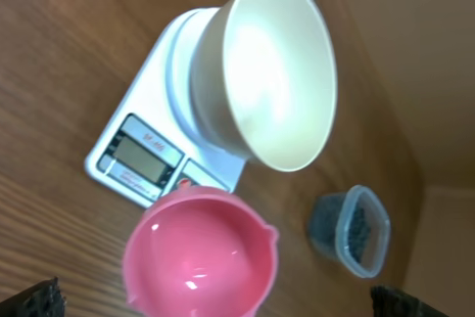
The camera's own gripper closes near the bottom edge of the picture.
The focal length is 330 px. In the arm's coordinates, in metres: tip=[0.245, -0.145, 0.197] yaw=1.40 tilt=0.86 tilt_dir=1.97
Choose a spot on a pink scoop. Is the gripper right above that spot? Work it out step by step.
Pink scoop: at (199, 257)
Going straight down, the gripper lands at: (25, 220)
Error right in the image: about 0.051 m
Error up in the image: about -0.008 m
Image right, in the arm's axes = (cos(yaw), sin(yaw)) = (cos(1.40), sin(1.40)) = (0.170, 0.985)
Image up, in the arm's axes = (-sin(yaw), cos(yaw)) = (-0.985, 0.170)
Move = error right * image right + error up * image up = 0.051 * (0.170, 0.985) + (-0.008) * (-0.985, 0.170) = (0.017, 0.049) m
New position = tip + move = (0.245, -0.145) + (0.017, 0.049) = (0.262, -0.096) m
Length of the move = sqrt(0.017^2 + 0.049^2) = 0.052 m
Lined up (within 0.02 m)? 0.052 >= 0.02, so no
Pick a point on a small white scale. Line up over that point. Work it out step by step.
Small white scale: at (152, 154)
Going straight down, the gripper lands at: (25, 220)
Error right in the image: about 0.095 m
Error up in the image: about 0.053 m
Image right, in the arm's axes = (cos(yaw), sin(yaw)) = (cos(1.40), sin(1.40)) = (0.170, 0.985)
Image up, in the arm's axes = (-sin(yaw), cos(yaw)) = (-0.985, 0.170)
Move = error right * image right + error up * image up = 0.095 * (0.170, 0.985) + 0.053 * (-0.985, 0.170) = (-0.036, 0.103) m
New position = tip + move = (0.245, -0.145) + (-0.036, 0.103) = (0.209, -0.042) m
Length of the move = sqrt((-0.036)^2 + 0.103^2) = 0.109 m
Lined up already (within 0.02 m)? 0.109 >= 0.02, so no
